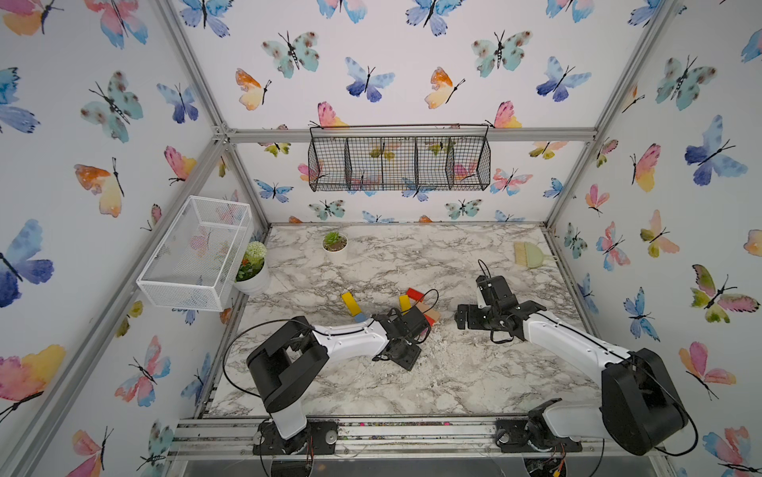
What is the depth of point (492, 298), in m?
0.710
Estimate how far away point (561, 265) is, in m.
1.155
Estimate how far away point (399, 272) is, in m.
1.085
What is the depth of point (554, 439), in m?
0.635
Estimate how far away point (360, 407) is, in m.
0.807
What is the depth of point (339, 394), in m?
0.824
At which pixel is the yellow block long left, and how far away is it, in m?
(355, 310), 0.983 m
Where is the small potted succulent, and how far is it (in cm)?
(335, 243), 105.8 cm
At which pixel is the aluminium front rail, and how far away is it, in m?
(472, 434), 0.763 m
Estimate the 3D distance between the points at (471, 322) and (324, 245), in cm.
56.2
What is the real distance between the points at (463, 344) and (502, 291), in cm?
29.2
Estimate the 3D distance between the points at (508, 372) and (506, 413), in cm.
10.9
